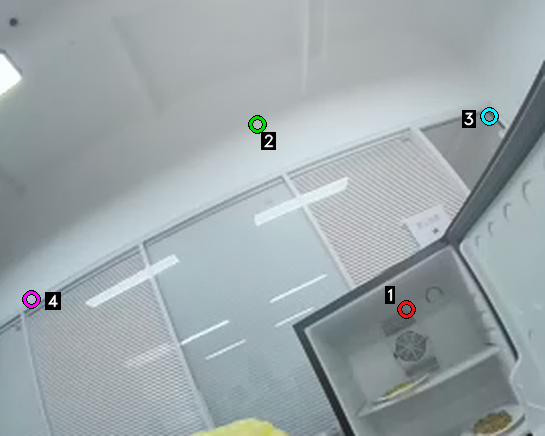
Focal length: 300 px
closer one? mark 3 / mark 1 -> mark 1
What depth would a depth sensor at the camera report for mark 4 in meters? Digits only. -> 1.87
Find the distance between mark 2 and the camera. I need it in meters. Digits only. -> 2.47
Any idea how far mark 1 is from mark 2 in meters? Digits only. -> 2.02
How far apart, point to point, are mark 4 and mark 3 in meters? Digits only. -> 3.98
